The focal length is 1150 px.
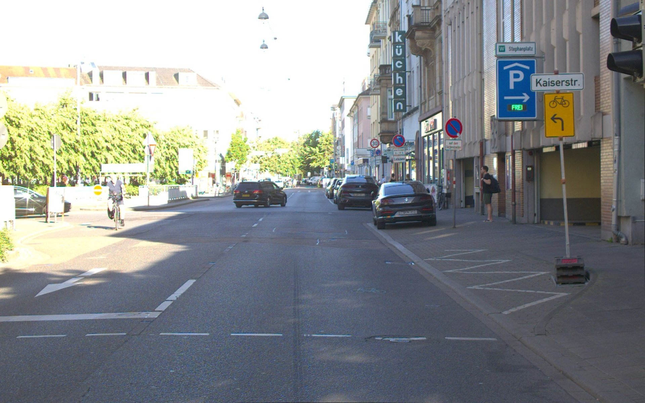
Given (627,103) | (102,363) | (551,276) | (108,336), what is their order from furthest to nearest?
1. (627,103)
2. (551,276)
3. (108,336)
4. (102,363)

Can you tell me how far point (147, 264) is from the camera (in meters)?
20.6

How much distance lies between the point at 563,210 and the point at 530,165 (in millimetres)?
1616

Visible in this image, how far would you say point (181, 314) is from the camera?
1292cm

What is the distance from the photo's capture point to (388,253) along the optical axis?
963 inches

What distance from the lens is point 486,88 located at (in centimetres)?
4142

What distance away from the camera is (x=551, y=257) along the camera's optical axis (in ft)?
68.2

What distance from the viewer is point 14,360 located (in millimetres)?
9816

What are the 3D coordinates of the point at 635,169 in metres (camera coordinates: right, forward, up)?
(6.03, 22.01, 0.52)

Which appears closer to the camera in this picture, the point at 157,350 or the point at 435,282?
the point at 157,350

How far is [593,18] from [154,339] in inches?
679

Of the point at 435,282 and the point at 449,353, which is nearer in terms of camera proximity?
the point at 449,353

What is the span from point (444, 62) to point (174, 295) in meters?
41.5

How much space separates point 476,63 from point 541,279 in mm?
27740

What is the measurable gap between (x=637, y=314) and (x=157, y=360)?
5410 millimetres

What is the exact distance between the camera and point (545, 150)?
33.3m

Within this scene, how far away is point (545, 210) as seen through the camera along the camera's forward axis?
109 ft

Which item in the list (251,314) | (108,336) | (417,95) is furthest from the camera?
(417,95)

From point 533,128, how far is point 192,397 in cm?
2635

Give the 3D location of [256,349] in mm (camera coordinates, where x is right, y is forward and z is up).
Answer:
(-579, 10370, -1364)

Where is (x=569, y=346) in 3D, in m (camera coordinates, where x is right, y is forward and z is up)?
(2.33, 10.75, -1.38)

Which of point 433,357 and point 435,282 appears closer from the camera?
point 433,357

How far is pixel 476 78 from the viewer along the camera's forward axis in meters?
44.0
